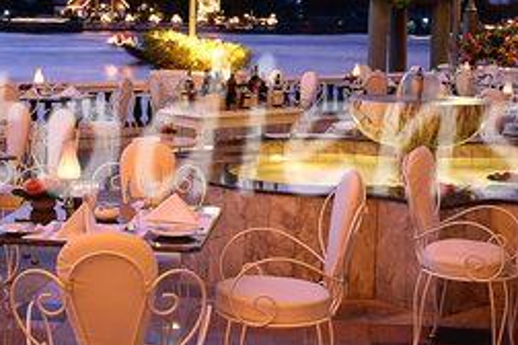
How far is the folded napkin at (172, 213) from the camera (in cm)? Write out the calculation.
Endpoints: (145, 217), (199, 217)
Physical size ≈ 24.5 cm
Size in the image = 199 - 145 = 54 px
Focal length ≈ 1050 px
Depth = focal length × physical size / size in the image = 1050 × 24.5 / 54 = 476.4 cm
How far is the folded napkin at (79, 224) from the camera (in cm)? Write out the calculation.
Endpoints: (93, 207), (62, 240)
Physical size ≈ 19.8 cm
Size in the image = √((93 - 62)² + (240 - 207)²) = 45 px
Depth = focal length × physical size / size in the image = 1050 × 19.8 / 45 = 462.0 cm
